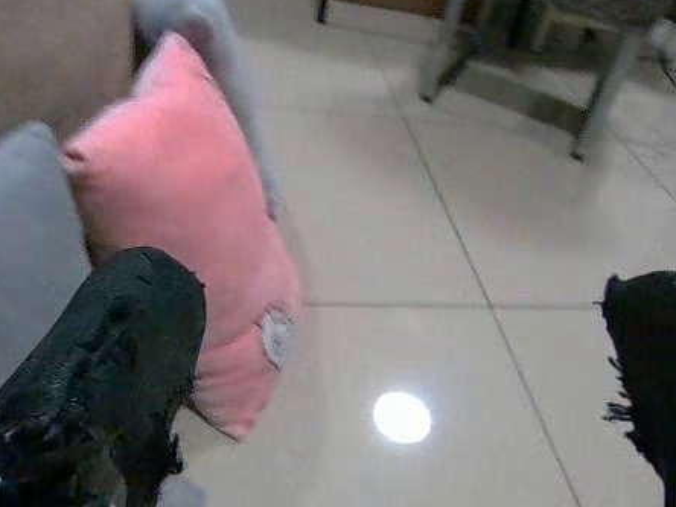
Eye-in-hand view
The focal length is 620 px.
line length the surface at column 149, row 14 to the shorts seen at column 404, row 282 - shorts not found
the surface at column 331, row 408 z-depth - 0.727 metres
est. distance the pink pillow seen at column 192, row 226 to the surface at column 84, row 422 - 0.510 metres
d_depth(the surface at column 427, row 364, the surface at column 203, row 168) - 0.232 metres
